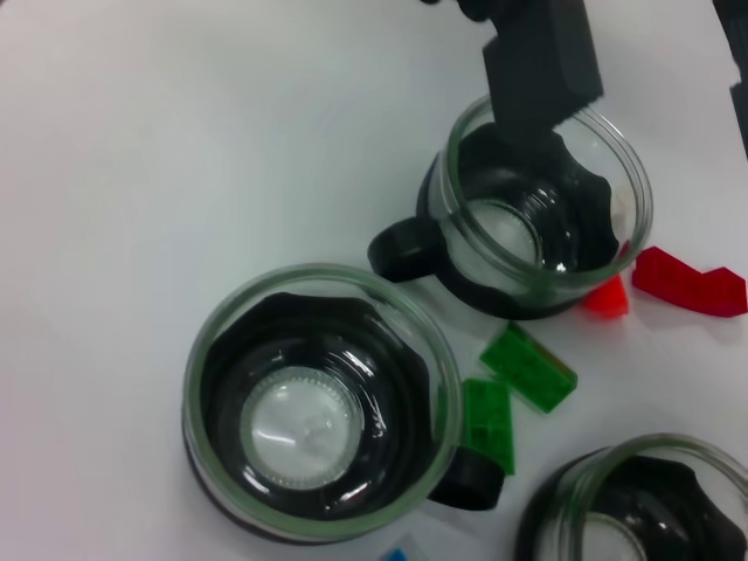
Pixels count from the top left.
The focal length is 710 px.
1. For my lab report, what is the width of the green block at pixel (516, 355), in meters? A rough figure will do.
0.02 meters, roughly.
